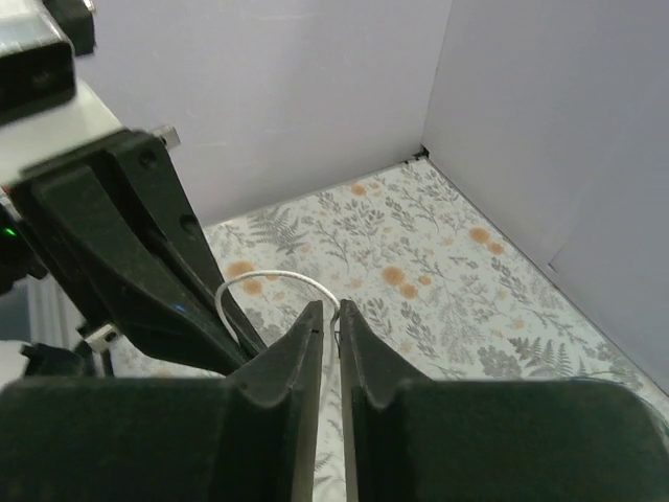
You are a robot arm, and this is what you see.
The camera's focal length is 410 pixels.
1. Does pixel (167, 124) appear closer to the camera than pixel (615, 465) in this picture? Write 1 for yes and 0 for no.
0
2. Camera distance of pixel (510, 41)? In meters, please.
0.662
3. Which one is closer to the lens, pixel (520, 65) or pixel (45, 78), in this image?
pixel (45, 78)
4. Checking: how far is pixel (145, 76) from my camera right now? In meters, please.
0.578
